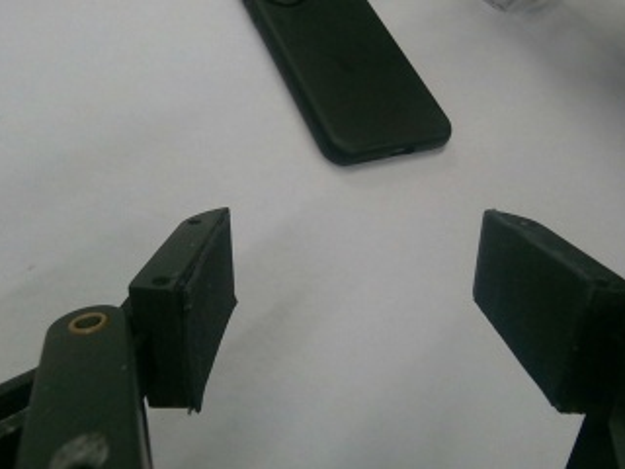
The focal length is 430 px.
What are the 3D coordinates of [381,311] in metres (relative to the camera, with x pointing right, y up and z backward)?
(0.028, -0.031, -0.172)

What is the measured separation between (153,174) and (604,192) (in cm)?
25.6

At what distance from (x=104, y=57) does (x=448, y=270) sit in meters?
0.184

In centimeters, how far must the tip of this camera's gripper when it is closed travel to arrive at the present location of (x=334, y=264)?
6.5

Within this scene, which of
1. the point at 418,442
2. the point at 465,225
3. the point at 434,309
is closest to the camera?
the point at 418,442

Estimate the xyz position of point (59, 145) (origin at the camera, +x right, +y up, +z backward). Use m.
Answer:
(-0.099, 0.035, -0.165)

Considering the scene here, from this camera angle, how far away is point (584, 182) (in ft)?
0.835

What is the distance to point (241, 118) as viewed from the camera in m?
0.198

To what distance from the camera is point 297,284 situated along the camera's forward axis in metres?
0.167

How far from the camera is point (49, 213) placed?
5.95 inches

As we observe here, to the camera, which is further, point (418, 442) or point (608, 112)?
point (608, 112)

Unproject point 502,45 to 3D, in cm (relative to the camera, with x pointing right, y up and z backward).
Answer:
(13.7, 13.5, -30.2)

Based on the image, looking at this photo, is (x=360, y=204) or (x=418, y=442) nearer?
(x=418, y=442)

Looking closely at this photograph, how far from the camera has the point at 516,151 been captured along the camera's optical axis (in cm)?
24.9

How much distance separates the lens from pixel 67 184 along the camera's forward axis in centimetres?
15.8

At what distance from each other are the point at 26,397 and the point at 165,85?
0.535 feet

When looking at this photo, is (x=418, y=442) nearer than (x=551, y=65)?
Yes

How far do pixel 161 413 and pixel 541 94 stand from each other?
11.67 inches

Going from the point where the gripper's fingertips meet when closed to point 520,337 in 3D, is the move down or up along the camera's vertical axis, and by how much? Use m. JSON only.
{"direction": "down", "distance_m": 0.019}

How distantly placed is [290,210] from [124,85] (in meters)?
0.093

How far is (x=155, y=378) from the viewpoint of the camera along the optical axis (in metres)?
0.075

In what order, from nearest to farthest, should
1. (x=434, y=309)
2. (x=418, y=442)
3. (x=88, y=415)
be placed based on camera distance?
1. (x=88, y=415)
2. (x=418, y=442)
3. (x=434, y=309)

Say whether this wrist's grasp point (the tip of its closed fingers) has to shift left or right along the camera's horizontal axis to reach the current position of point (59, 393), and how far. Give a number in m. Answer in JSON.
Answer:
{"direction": "left", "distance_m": 0.043}

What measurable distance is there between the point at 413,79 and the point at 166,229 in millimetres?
157

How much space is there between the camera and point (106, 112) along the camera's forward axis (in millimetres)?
178

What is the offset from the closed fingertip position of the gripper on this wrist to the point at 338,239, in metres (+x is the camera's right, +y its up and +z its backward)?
(0.001, 0.000, -0.071)

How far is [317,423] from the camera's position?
14.4cm
